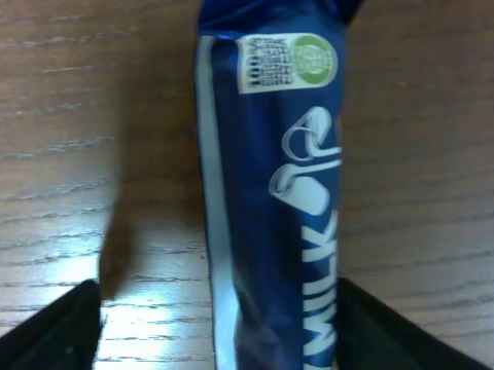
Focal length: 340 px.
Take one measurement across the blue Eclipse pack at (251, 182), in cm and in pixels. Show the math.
True size: about 3.2 cm
Edges: (202, 179), (339, 188)
Apparent size = sqrt((339 - 202)^2 + (188 - 179)^2) = 137 px
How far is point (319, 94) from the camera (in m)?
0.07
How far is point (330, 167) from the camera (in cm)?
6.9
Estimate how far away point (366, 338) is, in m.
0.07
